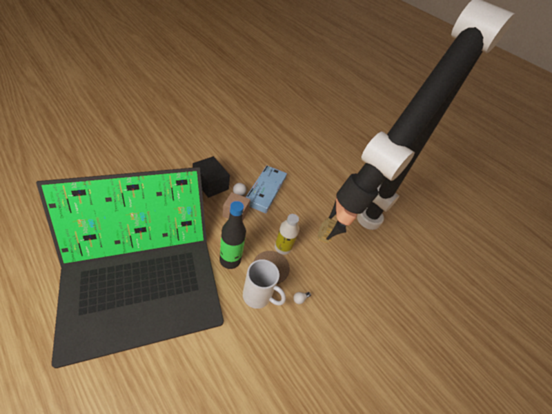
What's the camera depth reading for the gear at (326,230)? I need it in inches.
=> 27
What's the camera depth reading for the bottle at (232,237)? I need it in inches.
=> 29
What's the camera depth reading for the laptop at (129,261)? I need it in inches.
=> 31
